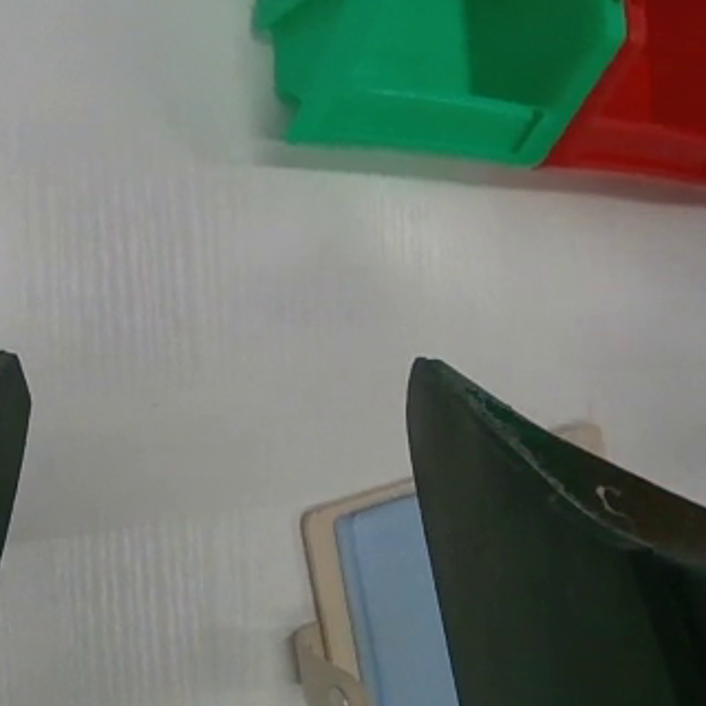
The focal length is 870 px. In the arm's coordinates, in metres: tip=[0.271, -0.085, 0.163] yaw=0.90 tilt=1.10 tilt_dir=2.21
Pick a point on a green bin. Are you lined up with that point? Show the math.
Green bin: at (466, 43)
Going straight down, the gripper lands at: (20, 378)
Offset right in the image ≈ 0.190 m
Offset up in the image ≈ 0.153 m
Image right, in the arm's axes = (cos(yaw), sin(yaw)) = (cos(0.90), sin(0.90)) = (0.622, 0.783)
Image up, in the arm's axes = (-sin(yaw), cos(yaw)) = (-0.783, 0.622)
Move = offset right × image right + offset up × image up = 0.190 × (0.622, 0.783) + 0.153 × (-0.783, 0.622) = (-0.002, 0.244) m
Goal = tip + move = (0.271, -0.085) + (-0.002, 0.244) = (0.269, 0.159) m
Length of the move = √((-0.002)² + 0.244²) = 0.244 m
Lined up (within 0.02 m)? 0.244 ≥ 0.02, so no
